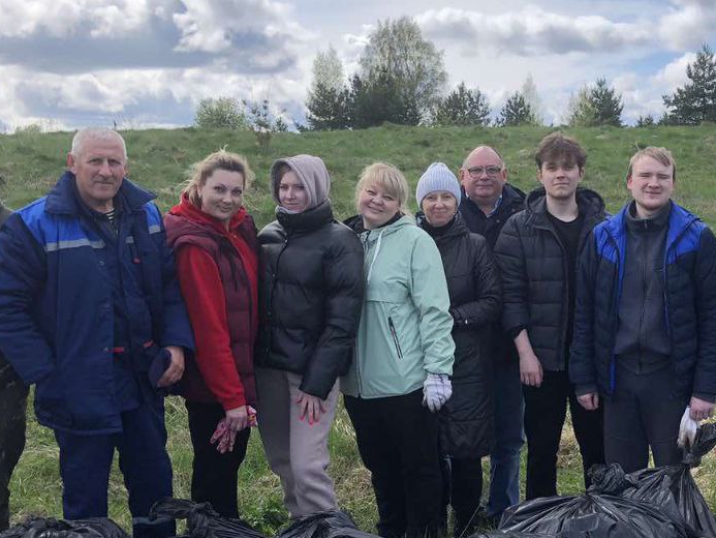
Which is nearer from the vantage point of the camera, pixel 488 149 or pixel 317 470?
pixel 317 470

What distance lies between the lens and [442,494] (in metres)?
3.97

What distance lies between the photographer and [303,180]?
3.55 m

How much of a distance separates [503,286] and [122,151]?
69.6 inches

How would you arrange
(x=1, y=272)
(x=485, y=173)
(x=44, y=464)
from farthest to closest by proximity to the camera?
1. (x=44, y=464)
2. (x=485, y=173)
3. (x=1, y=272)

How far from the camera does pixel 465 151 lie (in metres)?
17.7

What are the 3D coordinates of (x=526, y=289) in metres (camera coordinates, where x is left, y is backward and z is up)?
(-0.81, -3.81, -0.10)

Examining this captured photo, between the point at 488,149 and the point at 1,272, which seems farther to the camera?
the point at 488,149

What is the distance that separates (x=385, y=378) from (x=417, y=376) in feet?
0.47

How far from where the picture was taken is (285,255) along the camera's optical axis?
3610 mm

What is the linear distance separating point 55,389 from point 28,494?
6.05 feet

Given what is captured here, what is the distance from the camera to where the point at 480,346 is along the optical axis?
3793 millimetres

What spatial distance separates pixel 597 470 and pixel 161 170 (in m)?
13.2

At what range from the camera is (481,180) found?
4.21m

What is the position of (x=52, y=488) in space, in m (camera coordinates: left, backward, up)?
(1.79, -4.98, -1.30)

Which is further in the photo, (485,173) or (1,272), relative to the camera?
(485,173)

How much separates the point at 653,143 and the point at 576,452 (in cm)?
1439

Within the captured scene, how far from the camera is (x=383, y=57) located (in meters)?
44.9

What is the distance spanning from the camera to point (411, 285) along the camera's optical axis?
3.61 m

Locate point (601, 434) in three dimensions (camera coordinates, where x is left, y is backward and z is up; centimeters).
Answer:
(-121, -387, -81)

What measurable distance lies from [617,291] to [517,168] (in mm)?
12711

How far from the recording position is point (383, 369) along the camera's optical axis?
11.8 feet

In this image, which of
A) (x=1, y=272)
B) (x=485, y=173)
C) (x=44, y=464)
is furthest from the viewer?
(x=44, y=464)
